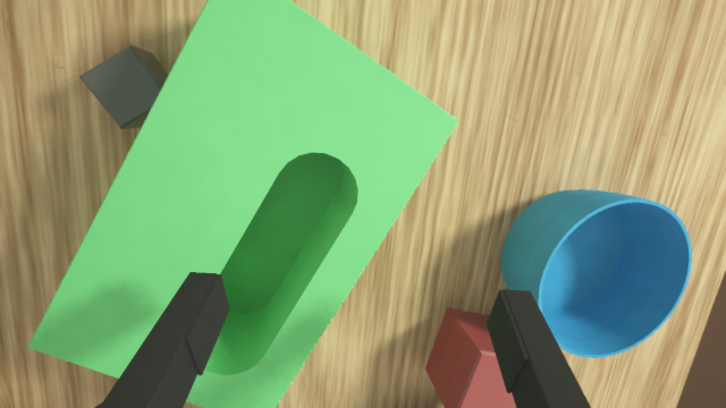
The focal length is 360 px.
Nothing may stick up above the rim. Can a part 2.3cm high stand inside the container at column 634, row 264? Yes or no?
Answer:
Yes.
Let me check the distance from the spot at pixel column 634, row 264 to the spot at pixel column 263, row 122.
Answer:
25.7cm.
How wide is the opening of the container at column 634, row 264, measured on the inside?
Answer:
9.5cm.
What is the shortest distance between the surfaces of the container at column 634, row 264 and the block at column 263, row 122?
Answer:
9.0cm.
